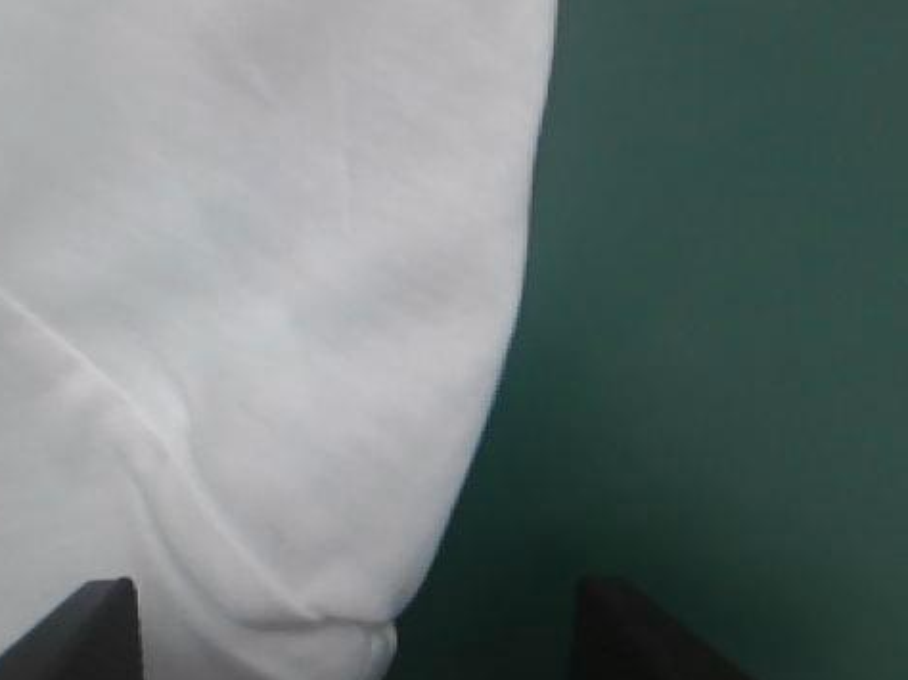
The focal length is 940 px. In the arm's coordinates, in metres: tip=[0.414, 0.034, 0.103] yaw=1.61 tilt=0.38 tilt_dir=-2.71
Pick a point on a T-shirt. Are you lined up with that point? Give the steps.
T-shirt: pixel (113, 271)
Going straight down, the gripper lands at: (362, 619)
Gap right in the image ≈ -0.041 m
Gap up in the image ≈ 0.051 m
Image right, in the arm's axes = (cos(yaw), sin(yaw)) = (cos(1.61), sin(1.61)) = (-0.039, 0.999)
Image up, in the arm's axes = (-sin(yaw), cos(yaw)) = (-0.999, -0.039)
Move = gap right × image right + gap up × image up = -0.041 × (-0.039, 0.999) + 0.051 × (-0.999, -0.039) = (-0.049, -0.043) m
Goal = tip + move = (0.414, 0.034) + (-0.049, -0.043) = (0.365, -0.009) m
Distance to move = √((-0.049)² + (-0.043)²) = 0.065 m
Lined up (within 0.02 m)? 0.065 ≥ 0.02, so no
